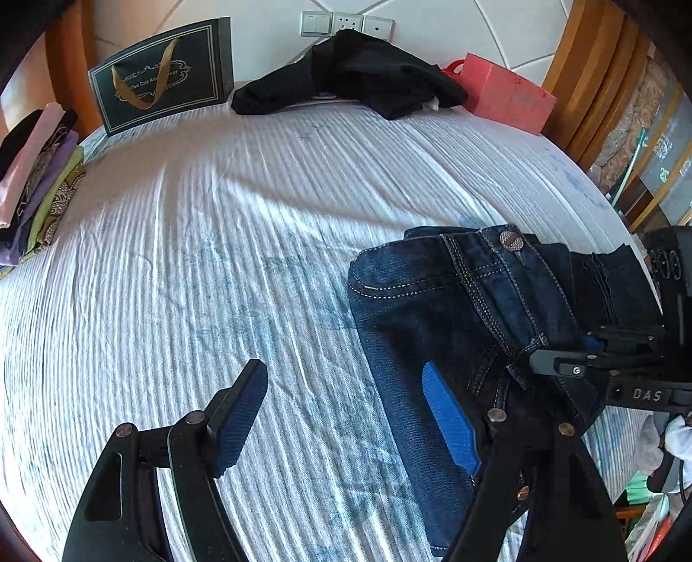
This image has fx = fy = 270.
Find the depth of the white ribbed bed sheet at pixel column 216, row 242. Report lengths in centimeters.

21.1 cm

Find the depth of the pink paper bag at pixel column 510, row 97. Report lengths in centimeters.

37.1 cm

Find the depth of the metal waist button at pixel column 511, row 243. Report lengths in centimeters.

16.7 cm

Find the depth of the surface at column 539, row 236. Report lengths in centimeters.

26.5 cm

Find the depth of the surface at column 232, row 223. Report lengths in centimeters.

22.3 cm

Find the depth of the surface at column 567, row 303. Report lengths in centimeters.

14.5 cm

